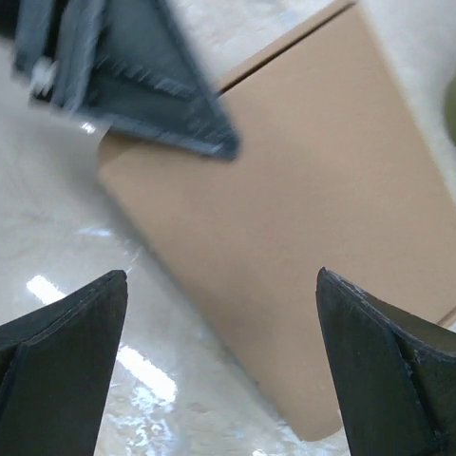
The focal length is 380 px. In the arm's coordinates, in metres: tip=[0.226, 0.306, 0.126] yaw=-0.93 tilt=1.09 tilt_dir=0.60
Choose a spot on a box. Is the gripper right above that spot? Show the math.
Box: at (332, 185)
Spot straight below the gripper: (212, 288)
Offset right in the picture ≈ 0.065 m
Offset up in the picture ≈ 0.056 m
Picture right, in the arm's axes = (cos(yaw), sin(yaw)) = (cos(-0.93), sin(-0.93)) = (0.598, -0.802)
Picture up, in the arm's axes = (-sin(yaw), cos(yaw)) = (0.802, 0.598)
Move = offset right * picture right + offset up * picture up = 0.065 * (0.598, -0.802) + 0.056 * (0.802, 0.598) = (0.084, -0.019) m
New position = tip + move = (0.226, 0.306) + (0.084, -0.019) = (0.310, 0.287) m
Distance to move = sqrt(0.084^2 + (-0.019)^2) = 0.086 m
Lined up (within 0.02 m)? 0.086 >= 0.02, so no
